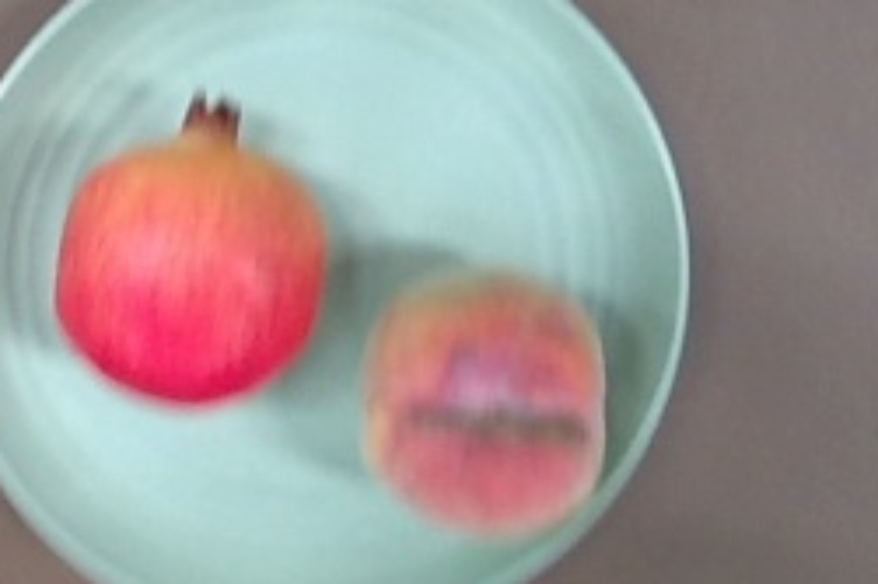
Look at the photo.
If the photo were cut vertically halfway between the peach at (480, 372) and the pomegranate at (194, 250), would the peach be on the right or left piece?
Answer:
right
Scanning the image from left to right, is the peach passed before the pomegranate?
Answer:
no
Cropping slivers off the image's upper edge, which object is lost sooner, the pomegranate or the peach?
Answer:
the pomegranate
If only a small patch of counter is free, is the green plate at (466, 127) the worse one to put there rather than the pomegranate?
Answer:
yes
